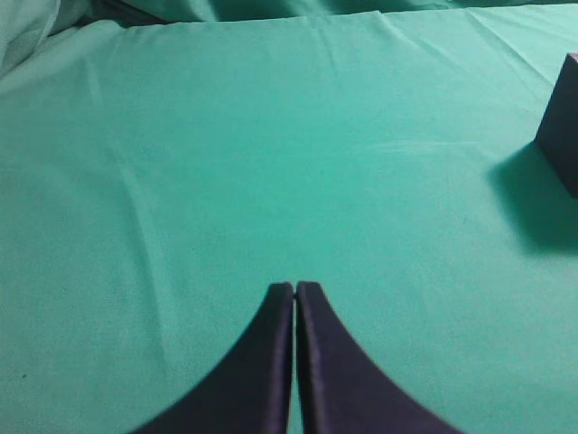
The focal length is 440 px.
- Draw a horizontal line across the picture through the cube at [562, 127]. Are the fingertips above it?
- No.
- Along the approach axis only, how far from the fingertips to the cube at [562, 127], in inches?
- About 9.6 in, forward only.
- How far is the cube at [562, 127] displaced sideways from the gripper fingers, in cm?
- 20.7 cm right or so.
